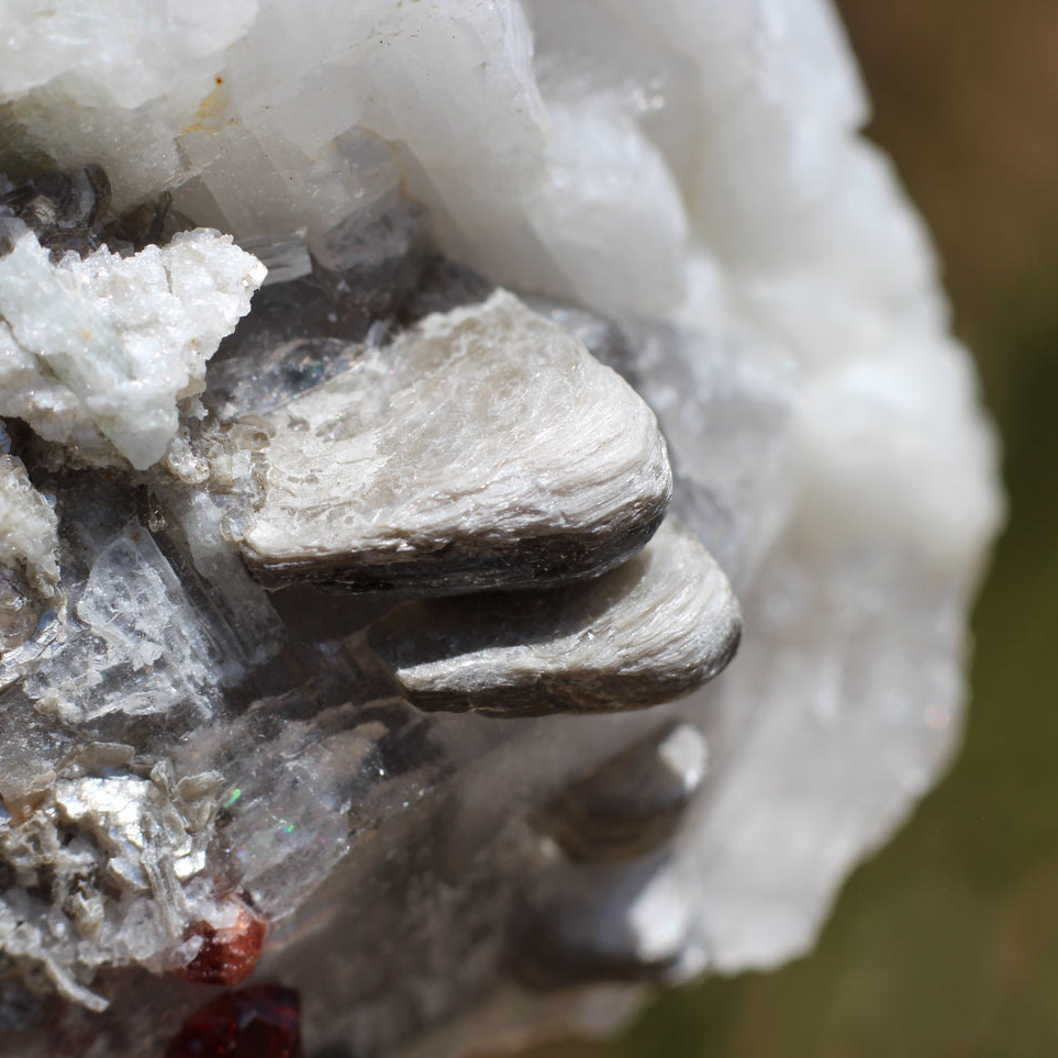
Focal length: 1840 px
<question>I'm checking: the pearly mica sheet at column 461, row 463 further than 0.07 m from the camera?</question>
<answer>yes</answer>
<question>Judging from the image, how far is the pearly mica sheet at column 461, row 463 from the spot at column 49, row 537? Reply in plain English.</question>
<answer>They're about 0.020 m apart.</answer>
<question>What depth would a depth sensor at the camera report for the white feldspar crystal at column 109, row 338? Reply in plain English.</question>
<answer>Looks like 0.085 m.</answer>
